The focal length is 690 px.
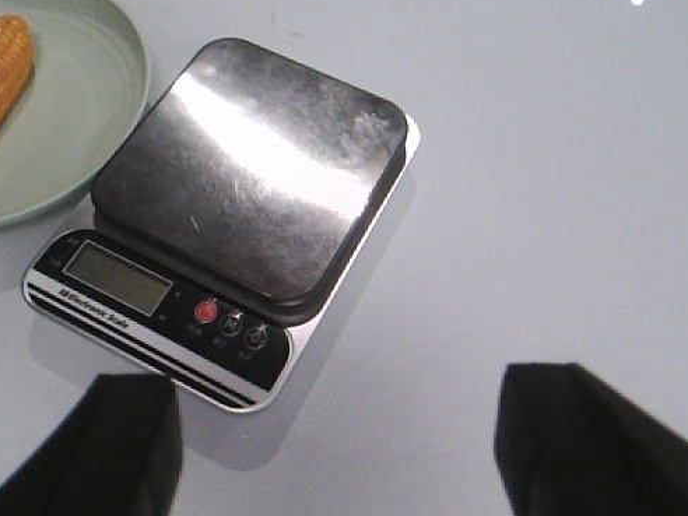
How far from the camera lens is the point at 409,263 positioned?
1.307 ft

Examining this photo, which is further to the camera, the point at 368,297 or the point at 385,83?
the point at 385,83

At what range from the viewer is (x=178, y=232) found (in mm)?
353

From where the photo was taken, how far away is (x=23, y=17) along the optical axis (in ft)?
1.490

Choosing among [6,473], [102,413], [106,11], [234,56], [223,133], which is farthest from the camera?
[106,11]

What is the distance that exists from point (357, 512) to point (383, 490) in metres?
0.017

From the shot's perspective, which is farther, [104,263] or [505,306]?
[505,306]

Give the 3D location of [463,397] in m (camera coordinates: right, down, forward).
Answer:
(0.062, 0.072, 0.364)

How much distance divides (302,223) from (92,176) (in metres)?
0.121

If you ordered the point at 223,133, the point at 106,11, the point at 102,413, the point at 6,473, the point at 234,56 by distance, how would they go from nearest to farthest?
the point at 102,413 < the point at 6,473 < the point at 223,133 < the point at 234,56 < the point at 106,11

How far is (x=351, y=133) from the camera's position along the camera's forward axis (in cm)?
39.0

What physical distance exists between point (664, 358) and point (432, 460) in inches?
5.56

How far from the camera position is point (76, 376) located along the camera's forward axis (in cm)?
35.5

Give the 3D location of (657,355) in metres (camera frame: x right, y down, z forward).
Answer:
(0.169, 0.053, 0.383)

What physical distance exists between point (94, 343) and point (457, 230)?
214mm

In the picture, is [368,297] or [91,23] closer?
[368,297]

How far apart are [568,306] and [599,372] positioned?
1.54 inches

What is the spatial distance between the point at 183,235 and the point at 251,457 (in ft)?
0.381

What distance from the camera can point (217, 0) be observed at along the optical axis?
1.604ft

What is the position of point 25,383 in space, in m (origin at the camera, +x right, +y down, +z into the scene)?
(-0.162, 0.064, 0.352)

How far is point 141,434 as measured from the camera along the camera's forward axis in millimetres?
105

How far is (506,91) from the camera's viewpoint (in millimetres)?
467

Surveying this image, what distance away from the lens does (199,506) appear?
33.0cm
